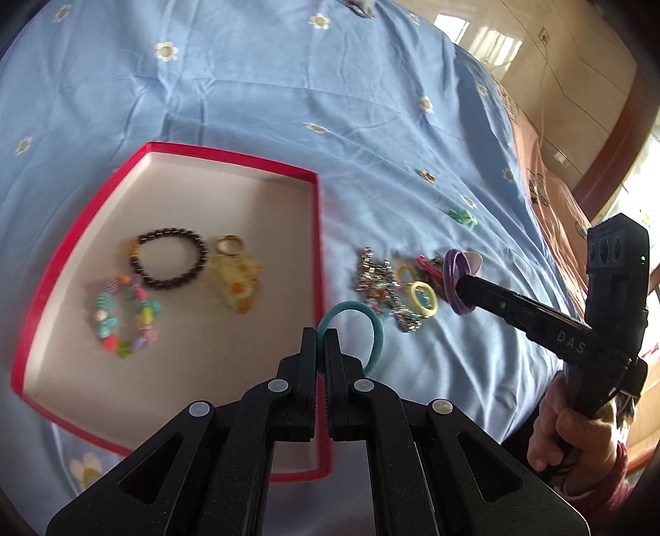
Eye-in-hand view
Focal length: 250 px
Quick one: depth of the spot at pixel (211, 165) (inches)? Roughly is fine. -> 10
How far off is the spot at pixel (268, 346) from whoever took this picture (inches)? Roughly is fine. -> 7
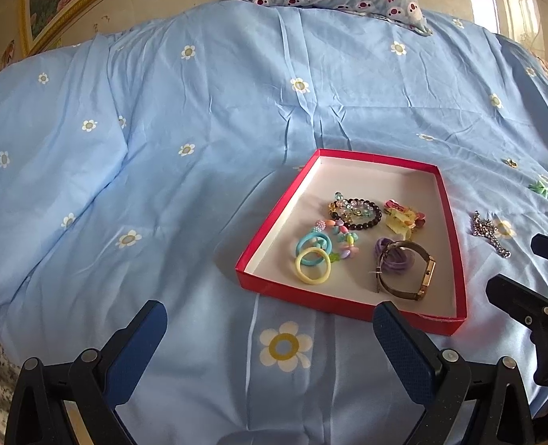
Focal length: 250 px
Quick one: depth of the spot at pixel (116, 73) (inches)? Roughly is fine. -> 23
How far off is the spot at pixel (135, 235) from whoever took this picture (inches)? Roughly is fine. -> 15
